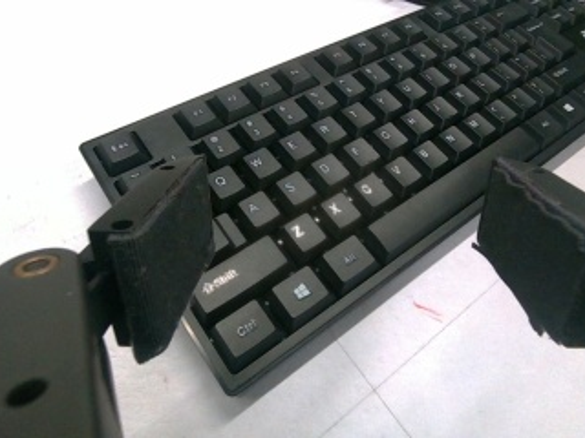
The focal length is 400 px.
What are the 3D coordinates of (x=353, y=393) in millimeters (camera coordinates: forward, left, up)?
(147, -23, -65)

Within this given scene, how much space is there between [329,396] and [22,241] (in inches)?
5.54

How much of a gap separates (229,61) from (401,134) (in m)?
0.118

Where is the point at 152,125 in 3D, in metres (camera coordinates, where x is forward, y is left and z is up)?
(0.188, 0.064, 0.044)

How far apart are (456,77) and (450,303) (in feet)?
0.422

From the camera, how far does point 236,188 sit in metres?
0.168

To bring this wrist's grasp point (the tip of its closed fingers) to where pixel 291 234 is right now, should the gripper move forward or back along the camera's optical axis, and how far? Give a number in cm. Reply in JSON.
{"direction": "forward", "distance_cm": 5.2}

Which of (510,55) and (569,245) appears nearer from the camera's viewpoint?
(569,245)

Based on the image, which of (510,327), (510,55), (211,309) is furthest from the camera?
(510,55)

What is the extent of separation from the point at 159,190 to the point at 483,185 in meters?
0.151

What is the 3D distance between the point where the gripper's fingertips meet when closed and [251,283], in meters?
0.058

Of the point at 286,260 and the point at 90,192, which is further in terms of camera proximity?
the point at 90,192

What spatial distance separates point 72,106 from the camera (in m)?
0.214

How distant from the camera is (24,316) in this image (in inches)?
2.53

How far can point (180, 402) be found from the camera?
0.468 ft

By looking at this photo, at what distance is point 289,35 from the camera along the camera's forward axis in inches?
10.26

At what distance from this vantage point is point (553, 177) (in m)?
0.089

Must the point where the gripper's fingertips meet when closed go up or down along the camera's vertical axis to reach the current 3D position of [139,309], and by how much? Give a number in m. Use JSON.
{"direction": "down", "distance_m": 0.023}

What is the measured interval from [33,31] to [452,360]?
0.289 meters

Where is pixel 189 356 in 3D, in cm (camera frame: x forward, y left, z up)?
(15.1, 3.8, -5.2)

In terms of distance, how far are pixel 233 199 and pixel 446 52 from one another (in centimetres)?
15.8

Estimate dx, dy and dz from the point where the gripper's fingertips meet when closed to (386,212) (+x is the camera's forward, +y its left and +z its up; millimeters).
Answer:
(67, -30, -2)

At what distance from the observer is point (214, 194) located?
0.550 feet

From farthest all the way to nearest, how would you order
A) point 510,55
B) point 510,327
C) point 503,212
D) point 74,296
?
1. point 510,55
2. point 510,327
3. point 503,212
4. point 74,296

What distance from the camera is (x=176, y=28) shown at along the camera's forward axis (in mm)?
256

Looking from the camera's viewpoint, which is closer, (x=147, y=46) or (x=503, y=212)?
(x=503, y=212)

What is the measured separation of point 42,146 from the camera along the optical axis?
0.652ft
